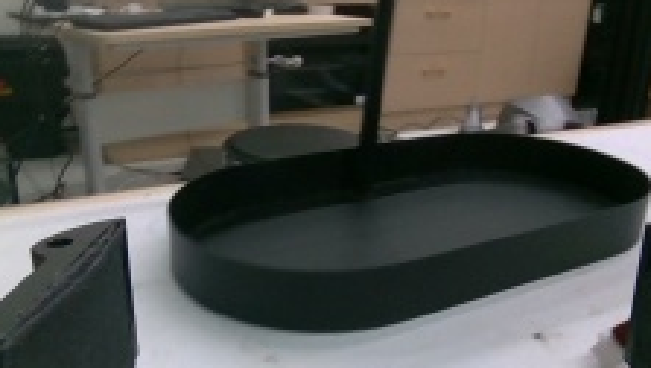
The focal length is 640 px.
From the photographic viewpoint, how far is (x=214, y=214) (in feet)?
1.239

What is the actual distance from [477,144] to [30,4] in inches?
62.00

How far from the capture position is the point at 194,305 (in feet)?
0.948

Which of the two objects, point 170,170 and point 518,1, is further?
point 518,1

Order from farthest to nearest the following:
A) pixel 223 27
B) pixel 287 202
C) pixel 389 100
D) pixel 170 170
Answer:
pixel 389 100
pixel 170 170
pixel 223 27
pixel 287 202

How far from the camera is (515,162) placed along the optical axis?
18.44 inches

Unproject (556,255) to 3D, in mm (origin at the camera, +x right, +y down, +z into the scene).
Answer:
(117, 36, 320)

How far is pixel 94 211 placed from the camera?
0.401 m

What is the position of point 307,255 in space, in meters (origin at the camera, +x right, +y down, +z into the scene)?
(-0.009, 0.039, 0.342)

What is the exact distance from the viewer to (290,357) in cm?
25.1

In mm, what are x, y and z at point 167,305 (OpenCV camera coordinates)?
(-73, 56, 289)

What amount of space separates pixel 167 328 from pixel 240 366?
0.143ft

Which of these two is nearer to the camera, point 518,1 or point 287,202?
point 287,202

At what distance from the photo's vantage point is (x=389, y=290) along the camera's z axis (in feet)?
0.882

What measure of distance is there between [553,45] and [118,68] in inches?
86.65

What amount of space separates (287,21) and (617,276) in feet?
4.750

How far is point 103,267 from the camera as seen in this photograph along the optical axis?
0.289ft

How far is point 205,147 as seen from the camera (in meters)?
2.500

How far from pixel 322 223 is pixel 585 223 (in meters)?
0.147

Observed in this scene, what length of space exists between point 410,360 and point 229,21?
1.482m

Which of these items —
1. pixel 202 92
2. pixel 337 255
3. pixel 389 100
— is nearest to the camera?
pixel 337 255

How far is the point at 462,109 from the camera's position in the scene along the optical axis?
10.661 ft

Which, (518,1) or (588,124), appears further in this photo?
(518,1)
